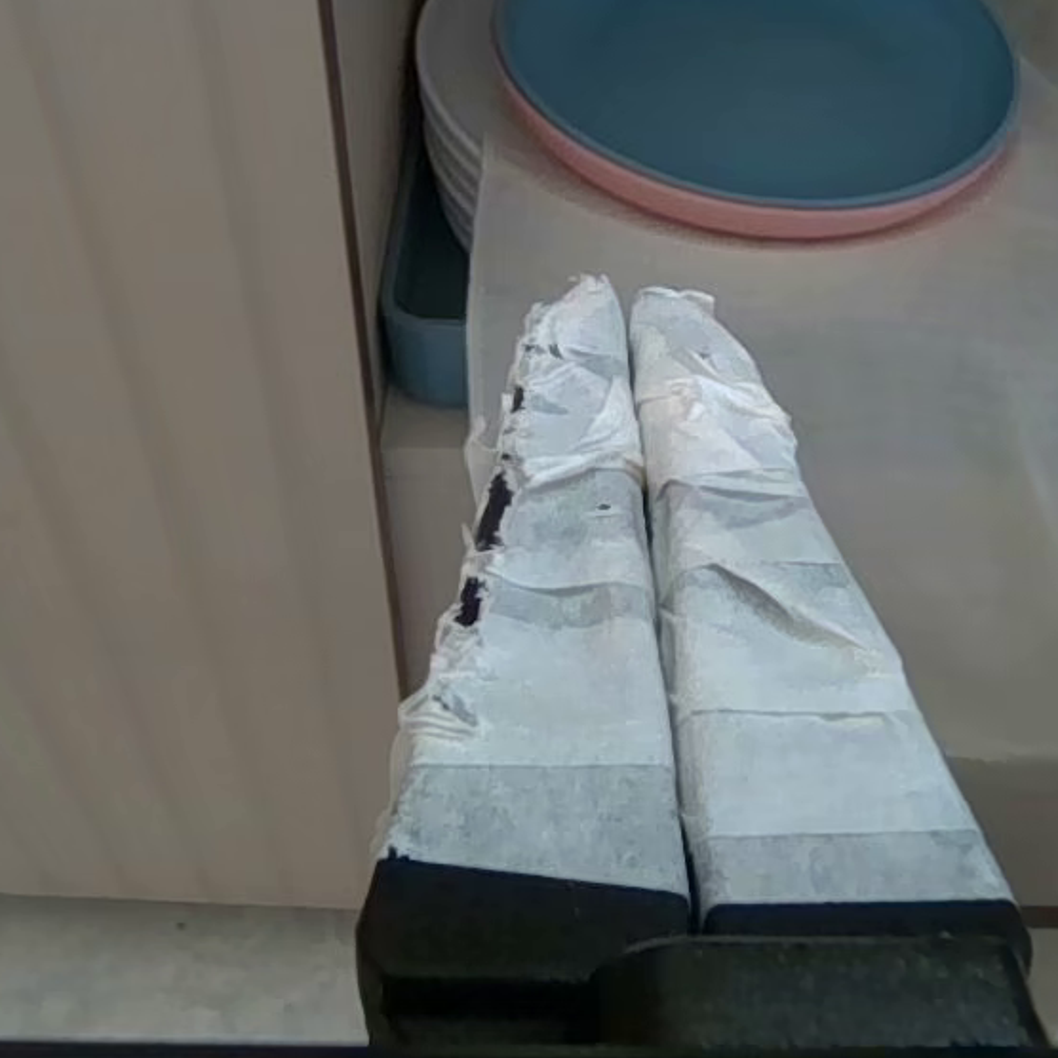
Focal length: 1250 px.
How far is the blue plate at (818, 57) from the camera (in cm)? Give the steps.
True span ≈ 18.8 cm
Endpoints: (497, 12), (1017, 86)
Apparent span = √((1017 - 497)² + (86 - 12)²) = 525 px
Distance = focal length × true span / apparent span = 1250 × 18.8 / 525 = 44.8 cm
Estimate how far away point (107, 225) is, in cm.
33.3
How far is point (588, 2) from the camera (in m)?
0.48
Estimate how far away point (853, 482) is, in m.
0.41
